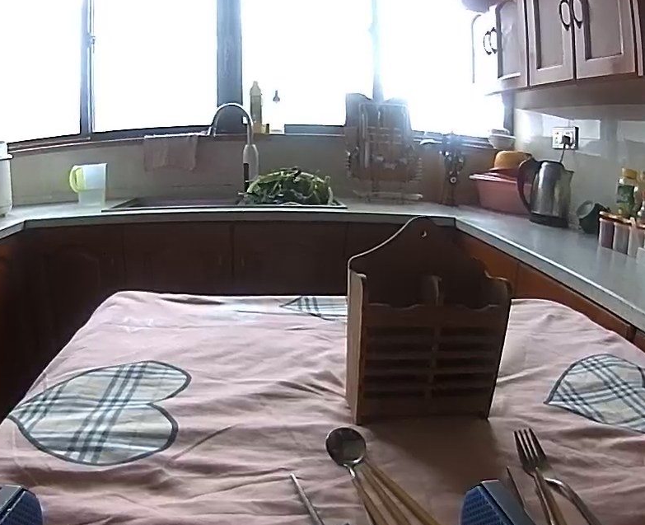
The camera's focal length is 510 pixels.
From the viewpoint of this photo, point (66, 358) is 0.56 m away.
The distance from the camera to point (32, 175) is 2.00 m.
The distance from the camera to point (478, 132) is 2.30 m.
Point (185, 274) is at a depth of 1.58 m.
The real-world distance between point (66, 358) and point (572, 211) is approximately 1.73 m.
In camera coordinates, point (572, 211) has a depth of 1.72 m.
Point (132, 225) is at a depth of 1.52 m.
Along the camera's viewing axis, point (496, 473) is 0.38 m out.
